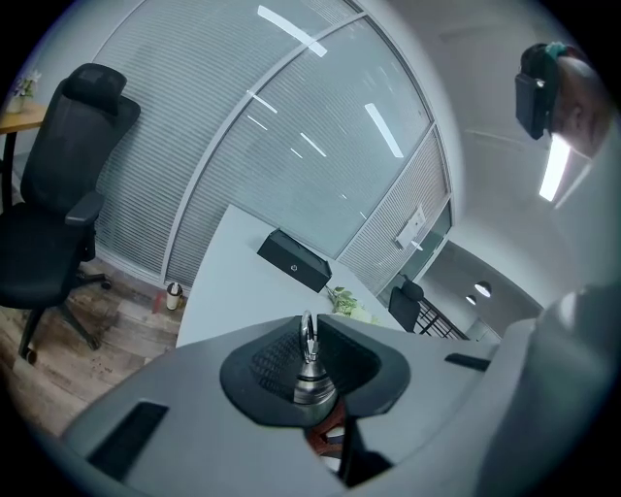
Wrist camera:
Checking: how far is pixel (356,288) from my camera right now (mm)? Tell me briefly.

Looking through the camera, pixel (356,288) is about 822 mm away.

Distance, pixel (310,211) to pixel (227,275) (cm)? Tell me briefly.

The Euclidean distance from pixel (310,211) to pixel (227,275) measures 69.5 cm.

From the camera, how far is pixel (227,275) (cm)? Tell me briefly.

Pixel (227,275) lies at roughly 28.7 cm from the camera.

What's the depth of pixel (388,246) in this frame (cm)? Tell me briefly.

The range from the camera to pixel (388,246) is 138.4 cm.

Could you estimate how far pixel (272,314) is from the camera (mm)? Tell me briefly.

The range from the camera to pixel (272,314) is 277 mm.

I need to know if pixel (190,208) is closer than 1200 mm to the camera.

Yep

